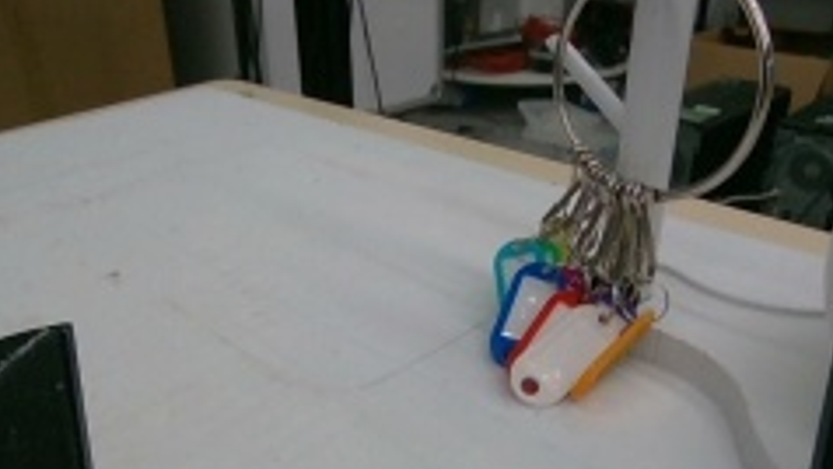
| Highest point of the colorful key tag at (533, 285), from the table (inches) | 1.2 |
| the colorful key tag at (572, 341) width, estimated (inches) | 0.8 |
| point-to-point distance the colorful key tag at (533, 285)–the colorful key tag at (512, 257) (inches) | 0.9 |
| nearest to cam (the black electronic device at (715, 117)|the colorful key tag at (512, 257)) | colorful key tag |
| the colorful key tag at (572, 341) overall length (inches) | 1.8 |
